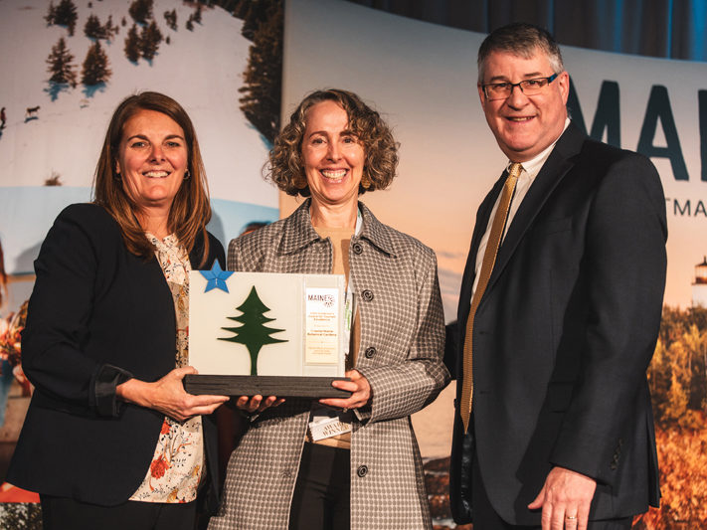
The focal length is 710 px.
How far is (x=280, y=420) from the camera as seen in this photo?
6.19 feet

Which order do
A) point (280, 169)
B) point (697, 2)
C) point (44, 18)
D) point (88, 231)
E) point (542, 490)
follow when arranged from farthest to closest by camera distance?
point (697, 2), point (44, 18), point (280, 169), point (88, 231), point (542, 490)

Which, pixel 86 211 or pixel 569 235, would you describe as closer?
pixel 569 235

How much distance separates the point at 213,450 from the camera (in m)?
1.91

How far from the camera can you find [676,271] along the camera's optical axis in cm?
399

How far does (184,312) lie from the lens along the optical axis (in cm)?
192

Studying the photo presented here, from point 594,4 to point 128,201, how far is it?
3.19 m

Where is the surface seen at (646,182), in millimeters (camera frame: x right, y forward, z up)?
(625, 1525, 176)

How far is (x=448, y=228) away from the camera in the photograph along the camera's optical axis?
3798 millimetres

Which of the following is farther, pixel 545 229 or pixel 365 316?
pixel 365 316

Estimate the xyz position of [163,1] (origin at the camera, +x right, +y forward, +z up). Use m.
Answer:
(-0.96, 3.58, 1.33)

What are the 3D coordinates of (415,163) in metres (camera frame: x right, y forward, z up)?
(0.33, 3.79, 0.54)

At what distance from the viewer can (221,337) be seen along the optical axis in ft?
5.62

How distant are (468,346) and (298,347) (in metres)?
0.44

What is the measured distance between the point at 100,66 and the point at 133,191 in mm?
1807

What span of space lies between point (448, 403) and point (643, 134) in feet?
6.15

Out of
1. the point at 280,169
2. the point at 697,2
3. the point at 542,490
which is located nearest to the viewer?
the point at 542,490

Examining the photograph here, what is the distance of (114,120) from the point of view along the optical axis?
2042 millimetres

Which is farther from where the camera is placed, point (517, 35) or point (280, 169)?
point (280, 169)

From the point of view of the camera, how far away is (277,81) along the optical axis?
362 centimetres

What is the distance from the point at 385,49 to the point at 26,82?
1827 millimetres

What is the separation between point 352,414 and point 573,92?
2.79 m

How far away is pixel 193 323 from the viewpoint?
1.70m
